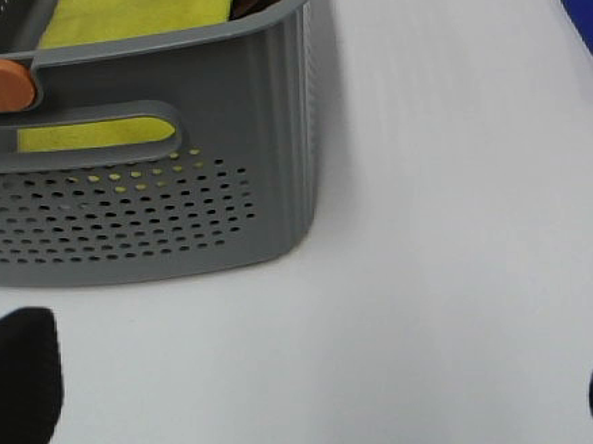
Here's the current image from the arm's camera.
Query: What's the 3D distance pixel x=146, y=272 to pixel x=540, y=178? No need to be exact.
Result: 0.25 meters
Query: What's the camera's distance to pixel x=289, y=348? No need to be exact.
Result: 0.38 meters
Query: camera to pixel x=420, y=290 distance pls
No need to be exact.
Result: 0.39 meters
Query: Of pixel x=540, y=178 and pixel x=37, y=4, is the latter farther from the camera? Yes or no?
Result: Yes
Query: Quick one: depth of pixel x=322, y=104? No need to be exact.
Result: 0.49 meters
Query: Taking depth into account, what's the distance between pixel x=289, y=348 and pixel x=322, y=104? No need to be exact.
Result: 0.19 meters
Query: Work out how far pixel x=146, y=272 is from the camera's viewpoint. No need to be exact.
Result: 0.39 meters
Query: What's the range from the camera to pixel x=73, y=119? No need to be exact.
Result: 0.28 meters
